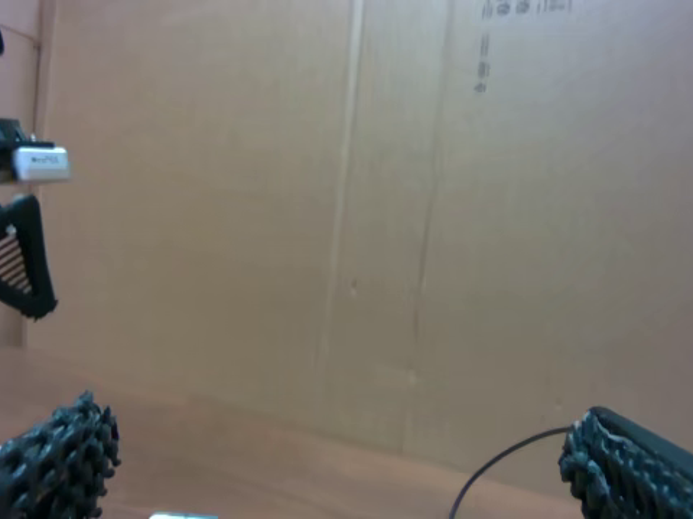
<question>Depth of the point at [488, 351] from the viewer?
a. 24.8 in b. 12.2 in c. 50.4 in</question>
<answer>a.</answer>
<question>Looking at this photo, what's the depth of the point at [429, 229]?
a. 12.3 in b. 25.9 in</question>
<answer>b.</answer>
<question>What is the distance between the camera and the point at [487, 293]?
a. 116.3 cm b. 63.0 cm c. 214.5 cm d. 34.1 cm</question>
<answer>b.</answer>
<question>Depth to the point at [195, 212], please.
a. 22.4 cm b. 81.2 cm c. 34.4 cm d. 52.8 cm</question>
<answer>b.</answer>
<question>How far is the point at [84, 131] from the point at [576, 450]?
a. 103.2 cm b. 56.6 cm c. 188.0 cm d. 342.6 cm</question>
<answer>a.</answer>
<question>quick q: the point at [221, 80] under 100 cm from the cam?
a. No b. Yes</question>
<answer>b.</answer>
